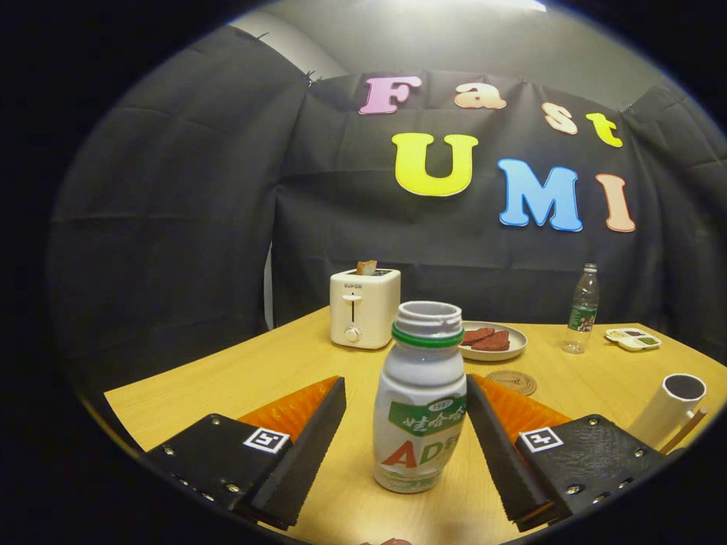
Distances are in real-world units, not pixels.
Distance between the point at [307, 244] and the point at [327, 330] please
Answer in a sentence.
From the point at [307, 244] to the point at [327, 330] it is 18in.

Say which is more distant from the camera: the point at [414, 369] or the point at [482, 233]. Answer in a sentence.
When the point at [414, 369] and the point at [482, 233] are compared by camera distance, the farther is the point at [482, 233].

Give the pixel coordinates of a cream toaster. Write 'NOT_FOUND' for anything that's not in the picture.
[364, 307]

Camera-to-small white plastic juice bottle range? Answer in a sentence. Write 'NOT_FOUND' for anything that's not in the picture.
Measured from the camera, the small white plastic juice bottle is 4in away.

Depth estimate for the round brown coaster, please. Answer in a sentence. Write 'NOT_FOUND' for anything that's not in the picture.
From where the picture was taken, the round brown coaster is about 12in away.

